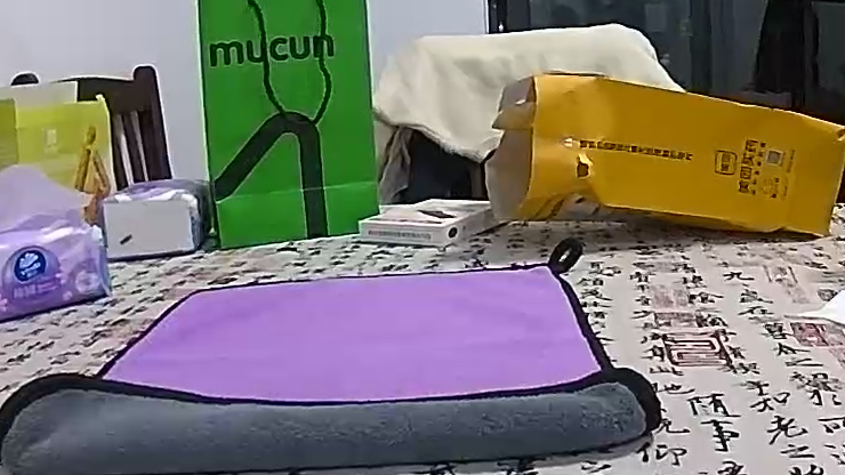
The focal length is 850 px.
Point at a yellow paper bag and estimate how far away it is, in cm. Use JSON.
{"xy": [579, 138], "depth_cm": 69.6}
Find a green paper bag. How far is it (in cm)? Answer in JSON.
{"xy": [288, 91], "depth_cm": 83.1}
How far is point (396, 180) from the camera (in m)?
1.781
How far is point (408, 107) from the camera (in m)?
1.681
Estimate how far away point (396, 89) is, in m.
1.691
